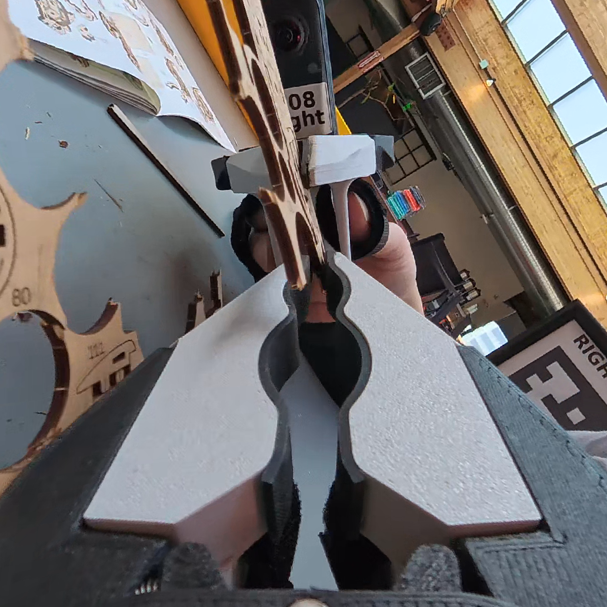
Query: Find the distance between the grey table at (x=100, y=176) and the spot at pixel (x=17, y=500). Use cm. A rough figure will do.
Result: 17 cm.
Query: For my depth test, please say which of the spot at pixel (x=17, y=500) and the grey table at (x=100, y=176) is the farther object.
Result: The grey table at (x=100, y=176).
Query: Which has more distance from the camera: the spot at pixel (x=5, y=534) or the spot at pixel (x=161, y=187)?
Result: The spot at pixel (x=161, y=187).
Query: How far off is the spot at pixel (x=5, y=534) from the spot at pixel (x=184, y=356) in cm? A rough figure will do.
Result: 4 cm.
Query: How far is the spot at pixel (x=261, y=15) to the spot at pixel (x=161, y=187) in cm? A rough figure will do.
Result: 15 cm.
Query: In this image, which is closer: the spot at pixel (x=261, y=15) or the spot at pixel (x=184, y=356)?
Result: The spot at pixel (x=184, y=356).
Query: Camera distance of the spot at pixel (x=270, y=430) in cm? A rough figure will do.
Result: 8 cm.
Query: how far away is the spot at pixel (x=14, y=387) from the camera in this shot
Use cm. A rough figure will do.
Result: 12 cm.
